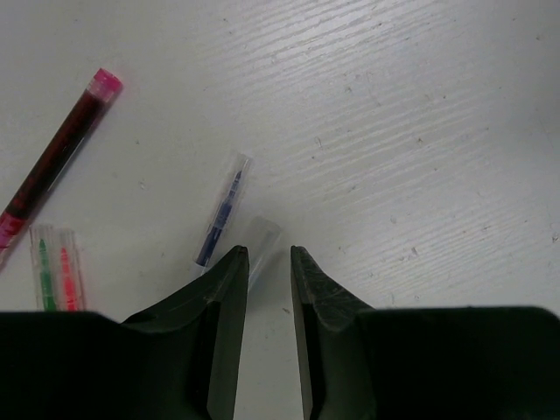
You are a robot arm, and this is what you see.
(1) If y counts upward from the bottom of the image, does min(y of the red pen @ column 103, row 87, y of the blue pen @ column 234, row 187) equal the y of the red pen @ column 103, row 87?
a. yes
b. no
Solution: b.
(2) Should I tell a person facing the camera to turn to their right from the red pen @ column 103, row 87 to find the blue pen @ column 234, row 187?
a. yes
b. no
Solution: b.
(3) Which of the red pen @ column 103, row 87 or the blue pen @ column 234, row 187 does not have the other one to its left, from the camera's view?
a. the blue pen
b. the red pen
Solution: b.
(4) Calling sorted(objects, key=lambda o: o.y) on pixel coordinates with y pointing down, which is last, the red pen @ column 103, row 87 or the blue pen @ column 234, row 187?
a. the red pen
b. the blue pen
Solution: b.
